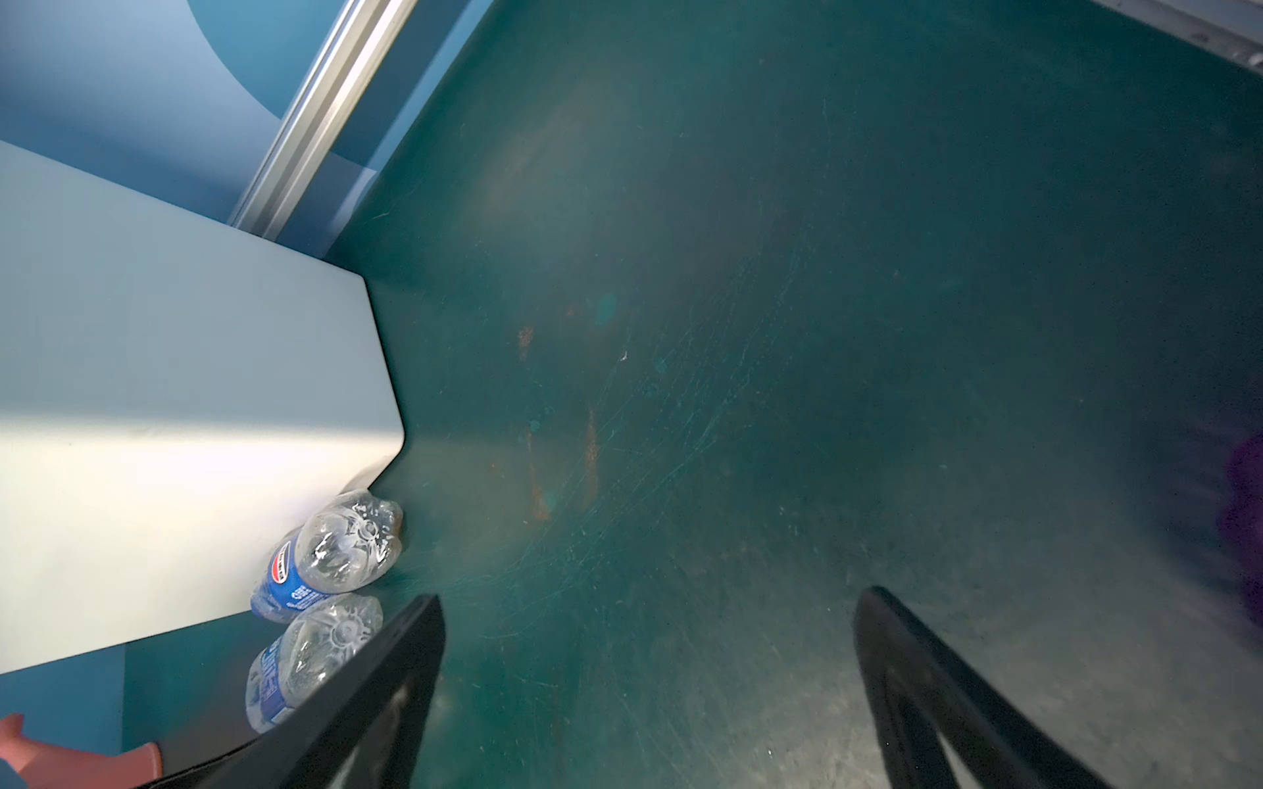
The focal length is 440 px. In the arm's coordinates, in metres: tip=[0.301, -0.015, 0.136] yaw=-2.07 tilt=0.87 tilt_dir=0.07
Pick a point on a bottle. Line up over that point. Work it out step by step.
Bottle: at (331, 557)
Where the gripper would land: (779, 546)
Gap right in the picture ~ -0.283 m
Gap up in the picture ~ -0.020 m
Picture right, in the arm's axes = (cos(yaw), sin(yaw)) = (cos(-2.07), sin(-2.07)) = (-0.479, -0.878)
Picture up, in the arm's axes = (-sin(yaw), cos(yaw)) = (0.878, -0.479)
Move = gap right * picture right + gap up * picture up = -0.283 * (-0.479, -0.878) + (-0.020) * (0.878, -0.479) = (0.118, 0.258) m
New position = tip + move = (0.301, -0.015) + (0.118, 0.258) = (0.419, 0.243) m
Distance to move = sqrt(0.118**2 + 0.258**2) = 0.284 m
Lined up before the move (within 0.02 m)? 0.284 >= 0.02, so no
